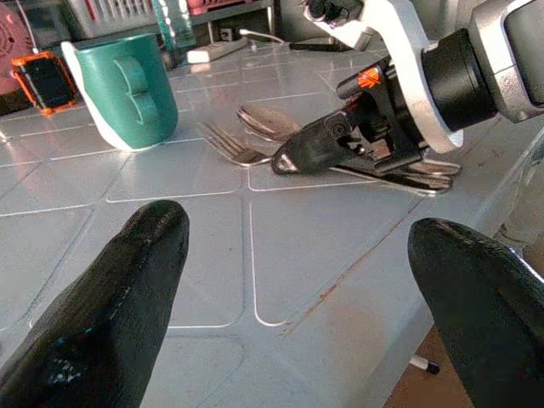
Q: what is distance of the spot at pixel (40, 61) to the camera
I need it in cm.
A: Approx. 52.2 cm
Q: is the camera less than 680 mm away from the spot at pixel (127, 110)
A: Yes
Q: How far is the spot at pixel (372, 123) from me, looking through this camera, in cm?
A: Approx. 18.6 cm
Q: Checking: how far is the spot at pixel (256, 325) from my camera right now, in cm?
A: Approx. 13.4 cm
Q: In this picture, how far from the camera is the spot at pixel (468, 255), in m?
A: Approx. 0.074 m
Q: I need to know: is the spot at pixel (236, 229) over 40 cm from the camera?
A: No
